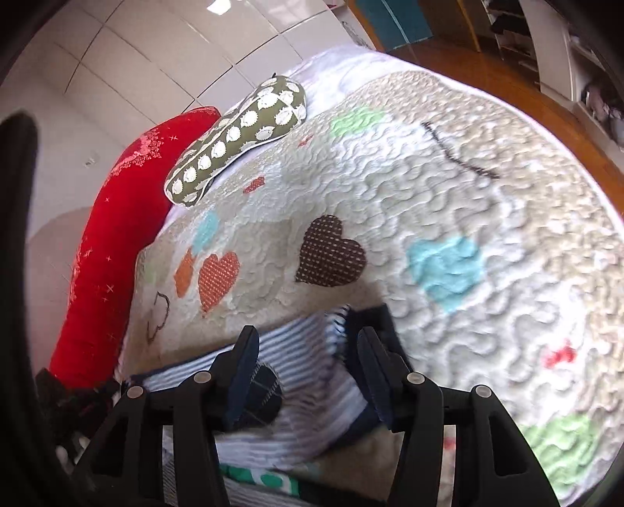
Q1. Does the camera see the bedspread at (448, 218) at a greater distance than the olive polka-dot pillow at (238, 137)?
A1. no

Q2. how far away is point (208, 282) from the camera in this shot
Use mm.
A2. 314

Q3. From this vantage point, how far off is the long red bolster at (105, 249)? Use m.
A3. 0.480

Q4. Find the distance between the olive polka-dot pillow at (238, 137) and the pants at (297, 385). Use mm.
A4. 446

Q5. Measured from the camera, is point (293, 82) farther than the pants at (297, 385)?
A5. yes

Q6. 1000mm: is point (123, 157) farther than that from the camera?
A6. no

